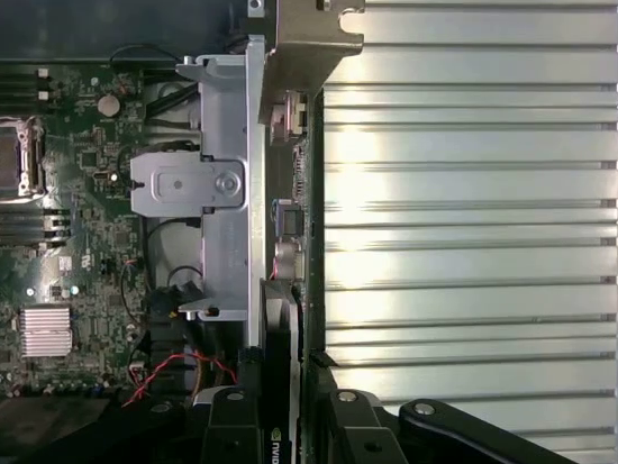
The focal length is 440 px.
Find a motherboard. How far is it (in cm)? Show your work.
Location: (26, 284)
Endpoints: (46, 64), (46, 392)
Apparent size = 392 - 64 = 328 px
Real size: about 30.3 cm
Distance from the camera = focal length * real size / apparent size = 440 * 30.3 / 328 = 40.6 cm
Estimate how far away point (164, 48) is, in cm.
37.7
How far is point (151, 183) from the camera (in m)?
0.332
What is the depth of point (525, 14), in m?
0.406
